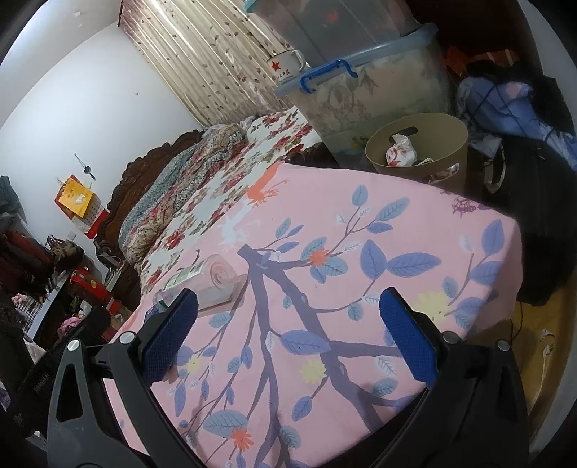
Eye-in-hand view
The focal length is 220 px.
**Question:** Distance of the spot at (141, 229) relative to the spot at (157, 387) (millimeters)? Answer in JSON.
**Answer:** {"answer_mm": 1381}

**Question:** Distance of the spot at (293, 47) relative to the spot at (117, 175) (millimeters)? Answer in JSON.
**Answer:** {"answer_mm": 2276}

**Question:** Distance of the spot at (167, 131) relative to the spot at (234, 188) (millimeters)? Answer in JSON.
**Answer:** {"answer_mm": 1880}

**Question:** Tell me if the spot at (293, 47) is farther away than the spot at (117, 175). Answer in JSON.
**Answer:** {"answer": false}

**Question:** Order the spot at (234, 188) and the spot at (167, 131) by distance to the camera: which is closest? Answer in JSON.
**Answer:** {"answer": "spot at (234, 188)"}

**Question:** At what distance from the camera does the spot at (141, 229) appear (millimeters)? Answer in JSON.
**Answer:** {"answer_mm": 1326}

**Question:** How far is the spot at (157, 387) from where the picture was taken (millimeters)? Answer in JSON.
**Answer:** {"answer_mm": 251}

**Question:** What distance separates the spot at (275, 166) from the camera (millimeters)? Answer in JSON.
**Answer:** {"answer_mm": 613}

